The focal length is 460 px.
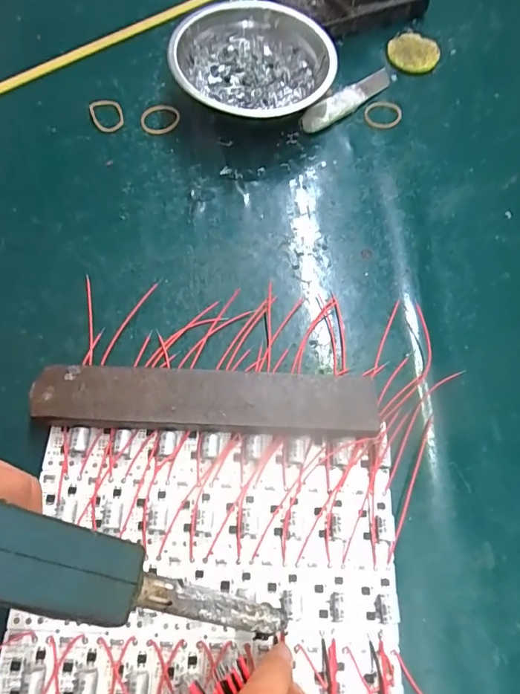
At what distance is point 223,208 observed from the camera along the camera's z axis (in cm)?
34.3

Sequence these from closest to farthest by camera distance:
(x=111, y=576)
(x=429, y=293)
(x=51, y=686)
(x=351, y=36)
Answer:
(x=111, y=576) → (x=51, y=686) → (x=429, y=293) → (x=351, y=36)

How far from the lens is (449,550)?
26.1 cm

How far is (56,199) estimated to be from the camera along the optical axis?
1.133 feet

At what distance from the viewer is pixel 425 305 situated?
0.32 meters

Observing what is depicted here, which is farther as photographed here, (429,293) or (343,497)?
(429,293)

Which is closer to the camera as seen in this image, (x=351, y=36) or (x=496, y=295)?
(x=496, y=295)

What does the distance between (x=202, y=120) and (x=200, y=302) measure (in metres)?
0.17

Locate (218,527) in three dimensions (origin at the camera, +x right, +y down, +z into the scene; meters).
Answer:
(-0.024, 0.102, 0.258)

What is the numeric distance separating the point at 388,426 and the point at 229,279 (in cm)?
14.4

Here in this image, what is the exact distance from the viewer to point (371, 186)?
354 millimetres

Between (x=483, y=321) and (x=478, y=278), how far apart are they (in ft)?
0.12

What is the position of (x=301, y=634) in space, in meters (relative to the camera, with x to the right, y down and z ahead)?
(0.022, 0.152, 0.242)

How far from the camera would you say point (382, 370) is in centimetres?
29.8

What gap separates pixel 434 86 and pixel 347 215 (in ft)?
0.54

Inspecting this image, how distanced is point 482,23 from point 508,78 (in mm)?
70

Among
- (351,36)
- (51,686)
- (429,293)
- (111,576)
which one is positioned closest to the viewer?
(111,576)

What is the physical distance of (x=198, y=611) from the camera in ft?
0.61

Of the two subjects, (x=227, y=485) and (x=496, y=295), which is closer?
(x=227, y=485)

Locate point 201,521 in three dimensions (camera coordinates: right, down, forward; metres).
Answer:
(-0.032, 0.095, 0.251)

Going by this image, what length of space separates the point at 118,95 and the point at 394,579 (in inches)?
16.12

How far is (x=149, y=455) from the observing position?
0.27 meters

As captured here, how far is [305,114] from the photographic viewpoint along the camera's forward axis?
36.6 centimetres
